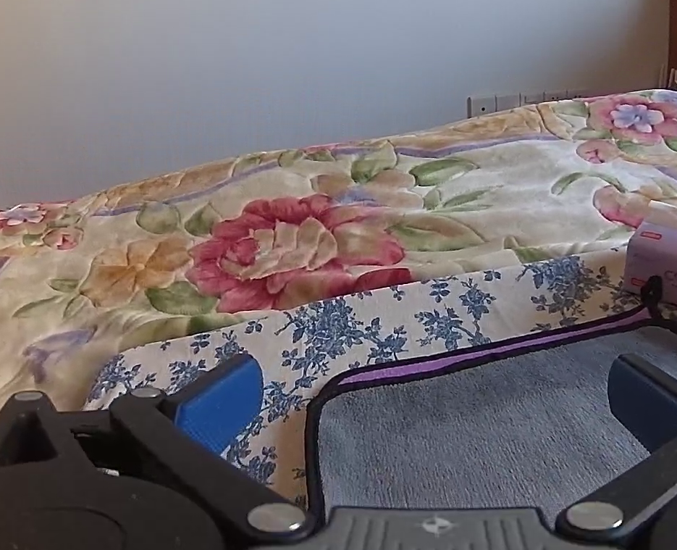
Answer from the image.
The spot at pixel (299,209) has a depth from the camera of 0.7 meters.
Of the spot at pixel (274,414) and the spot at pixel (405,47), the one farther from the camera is the spot at pixel (405,47).
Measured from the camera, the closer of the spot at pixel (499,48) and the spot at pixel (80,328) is the spot at pixel (80,328).
